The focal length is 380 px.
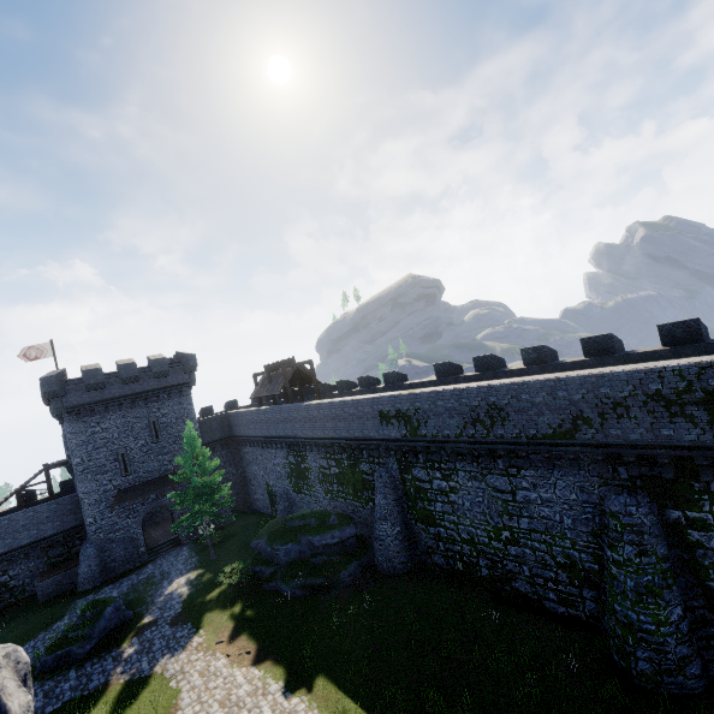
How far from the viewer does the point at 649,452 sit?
12.8 metres

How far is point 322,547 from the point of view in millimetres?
24275

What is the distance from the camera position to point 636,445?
42.6 feet

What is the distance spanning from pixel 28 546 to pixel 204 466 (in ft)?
54.9

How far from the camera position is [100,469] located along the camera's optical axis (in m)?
33.0

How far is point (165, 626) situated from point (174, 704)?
265 inches

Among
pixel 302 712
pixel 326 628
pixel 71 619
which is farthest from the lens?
pixel 71 619

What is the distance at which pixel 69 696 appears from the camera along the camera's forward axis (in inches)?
744

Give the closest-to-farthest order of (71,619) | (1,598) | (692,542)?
(692,542) → (71,619) → (1,598)

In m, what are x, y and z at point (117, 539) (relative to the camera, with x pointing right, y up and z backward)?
(-19.98, -15.24, -33.03)

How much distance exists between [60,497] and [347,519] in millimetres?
28868

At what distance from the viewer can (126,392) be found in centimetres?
3450

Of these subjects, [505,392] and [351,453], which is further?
[351,453]

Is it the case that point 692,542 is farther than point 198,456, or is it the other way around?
point 198,456

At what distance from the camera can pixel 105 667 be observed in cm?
2043

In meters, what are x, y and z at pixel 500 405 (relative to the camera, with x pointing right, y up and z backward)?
(6.29, -2.15, -16.69)

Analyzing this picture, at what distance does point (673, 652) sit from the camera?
12.2 meters

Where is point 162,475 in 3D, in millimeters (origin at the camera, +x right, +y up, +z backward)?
(-17615, -10805, -35740)

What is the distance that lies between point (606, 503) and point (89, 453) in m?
36.6

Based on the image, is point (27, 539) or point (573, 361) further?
point (27, 539)

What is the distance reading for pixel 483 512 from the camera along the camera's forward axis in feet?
62.3

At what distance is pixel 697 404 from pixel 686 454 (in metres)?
1.73

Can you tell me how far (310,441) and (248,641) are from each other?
12739 millimetres
